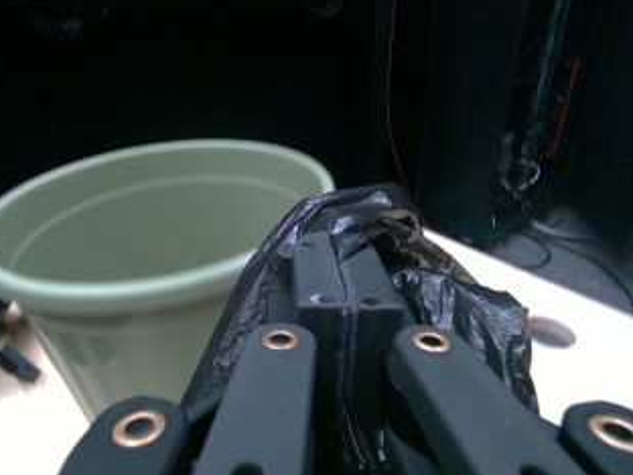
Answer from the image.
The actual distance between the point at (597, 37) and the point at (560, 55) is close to 0.4 ft.
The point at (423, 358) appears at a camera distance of 0.2 ft.
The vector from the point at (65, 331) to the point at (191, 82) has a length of 4.1 ft.
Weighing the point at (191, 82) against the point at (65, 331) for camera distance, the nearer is the point at (65, 331).
